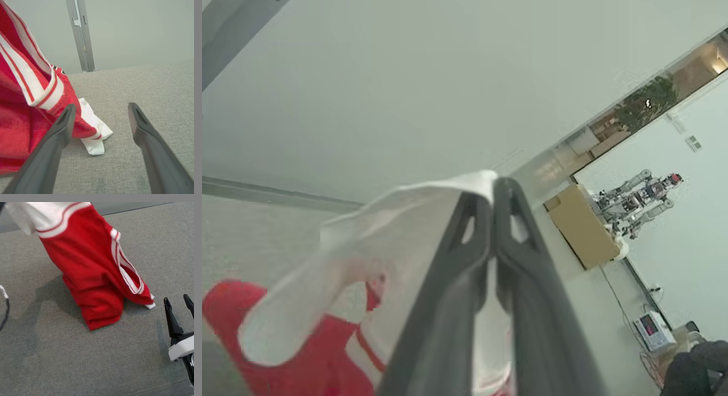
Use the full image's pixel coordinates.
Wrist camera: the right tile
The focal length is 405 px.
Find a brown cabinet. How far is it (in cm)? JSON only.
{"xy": [582, 225], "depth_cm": 300.1}
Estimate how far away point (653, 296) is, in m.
3.901
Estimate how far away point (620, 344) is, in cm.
260.7
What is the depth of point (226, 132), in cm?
68.0
